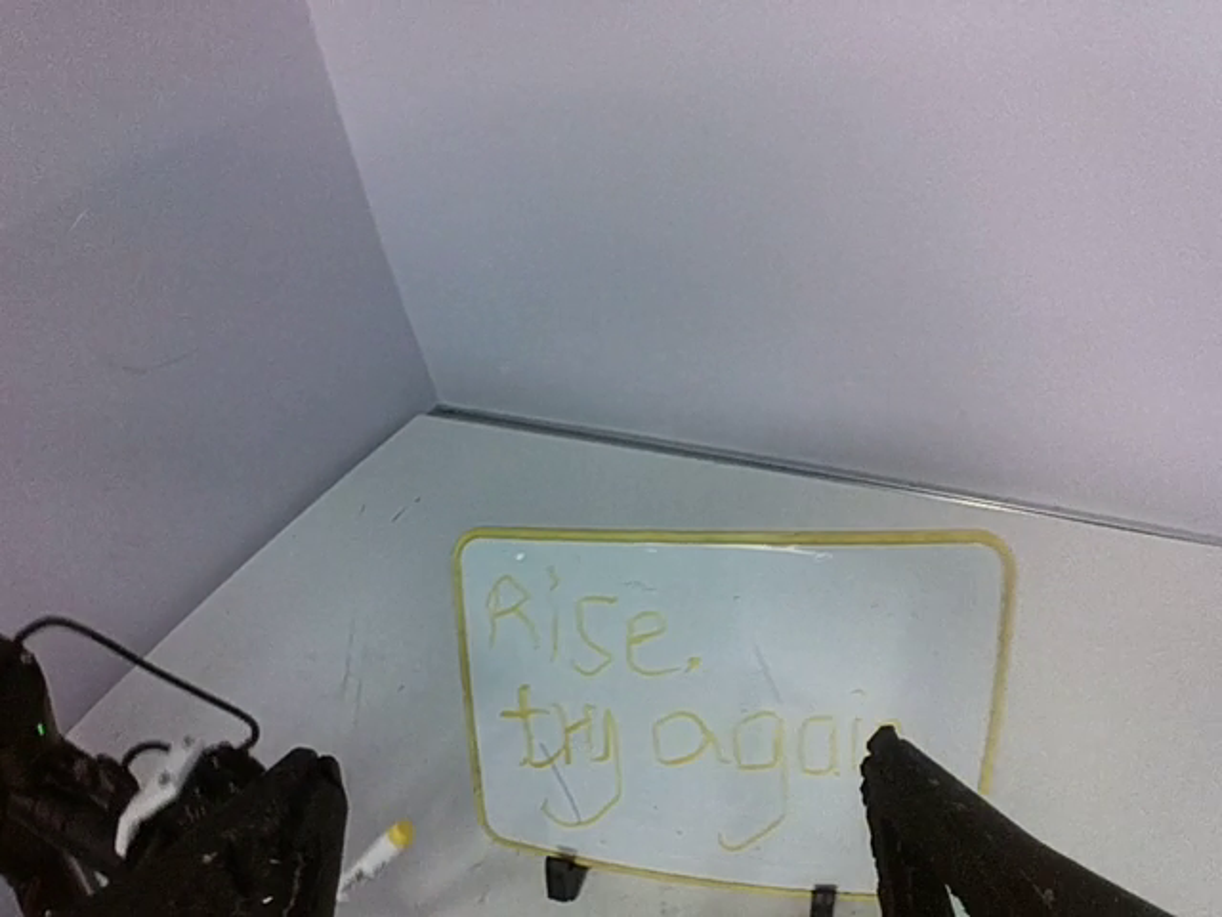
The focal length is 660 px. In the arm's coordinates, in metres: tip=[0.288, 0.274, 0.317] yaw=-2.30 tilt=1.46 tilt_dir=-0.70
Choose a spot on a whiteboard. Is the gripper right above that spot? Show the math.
Whiteboard: pixel (680, 692)
Spot straight below the gripper: below the picture
Offset right in the picture: about -0.004 m
Offset up in the picture: about 0.153 m
Picture right, in the arm's axes = (cos(yaw), sin(yaw)) = (cos(-2.30), sin(-2.30)) = (-0.666, -0.746)
Picture up, in the arm's axes = (-sin(yaw), cos(yaw)) = (0.746, -0.666)
Move = offset right * picture right + offset up * picture up = -0.004 * (-0.666, -0.746) + 0.153 * (0.746, -0.666) = (0.117, -0.099) m
New position = tip + move = (0.288, 0.274) + (0.117, -0.099) = (0.405, 0.175) m
Length of the move = sqrt(0.117^2 + (-0.099)^2) = 0.153 m
Lined up (within 0.02 m)? 0.153 >= 0.02, so no
